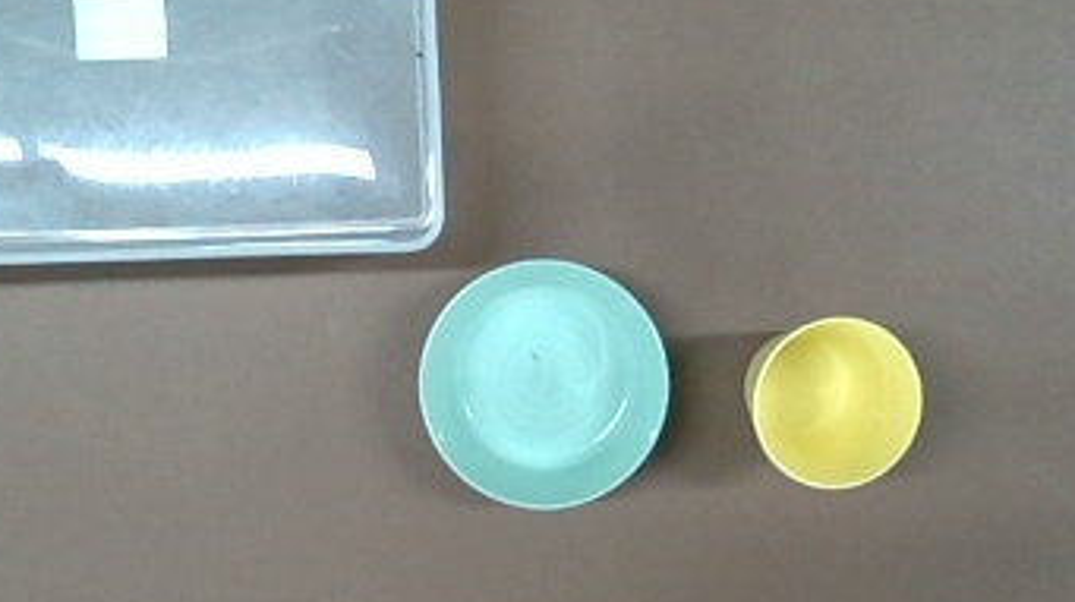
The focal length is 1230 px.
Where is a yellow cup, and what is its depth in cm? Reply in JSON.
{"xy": [830, 395], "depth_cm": 59.3}
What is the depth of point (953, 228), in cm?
61.8
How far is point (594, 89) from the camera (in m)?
0.608
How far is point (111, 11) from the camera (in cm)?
60.1
